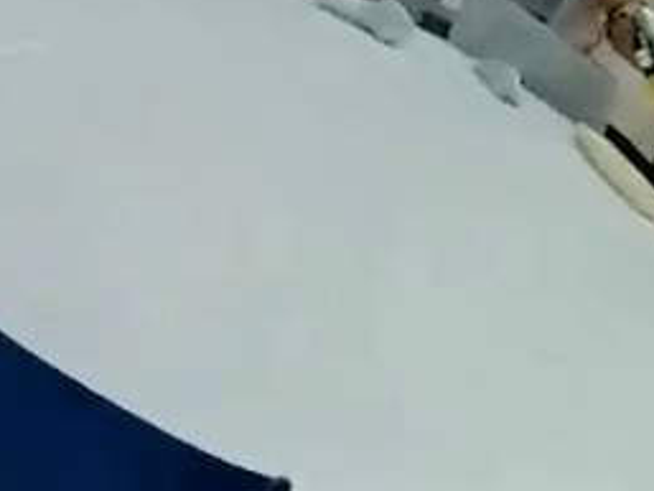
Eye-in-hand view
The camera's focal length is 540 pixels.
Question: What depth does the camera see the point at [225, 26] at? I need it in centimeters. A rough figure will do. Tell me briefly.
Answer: About 47 centimetres.

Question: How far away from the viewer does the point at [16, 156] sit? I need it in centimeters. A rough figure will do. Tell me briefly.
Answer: The depth is 22 centimetres.

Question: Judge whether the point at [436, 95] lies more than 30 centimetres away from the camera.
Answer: yes

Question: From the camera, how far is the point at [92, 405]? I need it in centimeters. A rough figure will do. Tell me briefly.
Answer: Maybe 14 centimetres.

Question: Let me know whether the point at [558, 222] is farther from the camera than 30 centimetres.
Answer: yes

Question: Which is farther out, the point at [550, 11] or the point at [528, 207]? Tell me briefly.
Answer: That would be the point at [550, 11].

